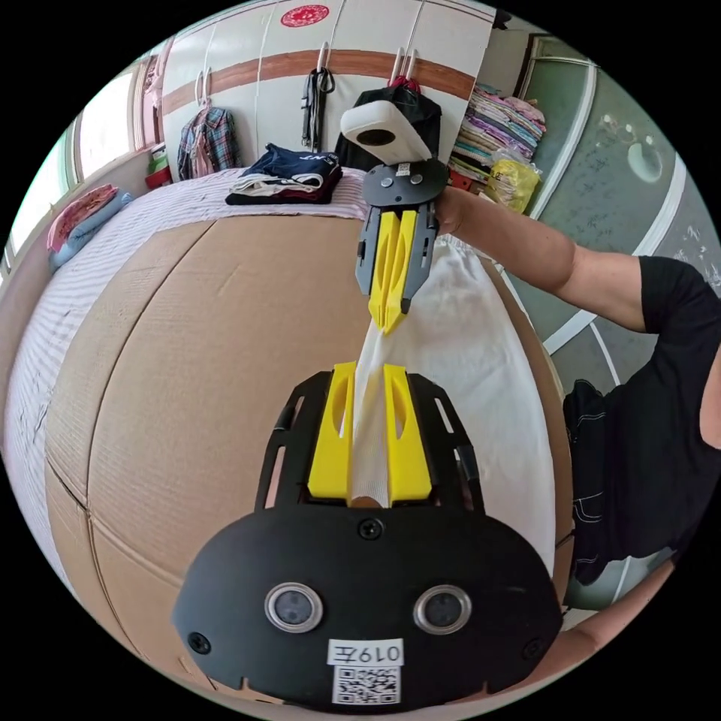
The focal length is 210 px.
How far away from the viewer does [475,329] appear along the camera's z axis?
0.382 m

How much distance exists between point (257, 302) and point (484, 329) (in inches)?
17.21

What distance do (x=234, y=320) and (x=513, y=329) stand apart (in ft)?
1.817

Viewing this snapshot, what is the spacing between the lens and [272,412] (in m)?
0.260

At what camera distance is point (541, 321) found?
4.921ft

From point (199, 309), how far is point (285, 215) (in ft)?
1.334

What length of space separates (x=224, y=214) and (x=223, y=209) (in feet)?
0.208

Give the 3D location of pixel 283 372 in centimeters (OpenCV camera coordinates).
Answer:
(-11.4, 1.0, 28.9)

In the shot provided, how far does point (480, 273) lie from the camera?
47.8 cm

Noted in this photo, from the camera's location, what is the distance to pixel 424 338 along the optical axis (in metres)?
0.347

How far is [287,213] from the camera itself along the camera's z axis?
1.695ft

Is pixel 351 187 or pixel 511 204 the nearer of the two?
pixel 351 187

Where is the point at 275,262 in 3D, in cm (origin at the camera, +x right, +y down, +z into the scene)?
(-19.1, -22.2, 40.3)

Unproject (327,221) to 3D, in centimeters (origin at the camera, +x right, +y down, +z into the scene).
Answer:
(-10.4, -40.8, 51.8)

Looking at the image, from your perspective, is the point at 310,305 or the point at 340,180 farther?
the point at 340,180

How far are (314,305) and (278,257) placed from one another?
0.585ft

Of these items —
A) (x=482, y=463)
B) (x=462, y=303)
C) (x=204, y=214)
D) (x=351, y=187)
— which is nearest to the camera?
(x=482, y=463)

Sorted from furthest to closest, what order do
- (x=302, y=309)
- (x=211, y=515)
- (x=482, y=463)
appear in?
(x=302, y=309)
(x=482, y=463)
(x=211, y=515)

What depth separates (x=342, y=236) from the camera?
484 millimetres

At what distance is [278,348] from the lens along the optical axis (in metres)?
0.306

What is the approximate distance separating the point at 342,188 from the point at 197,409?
0.965 meters

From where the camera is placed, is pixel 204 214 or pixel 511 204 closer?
pixel 204 214

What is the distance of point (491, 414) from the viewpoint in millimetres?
298
